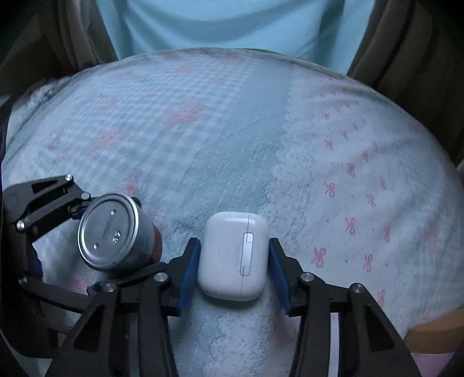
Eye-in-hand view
[request] Can you estimate how wide the white earbud case actually is? No need to be exact. Write numbers in words.
[reply] Four centimetres.
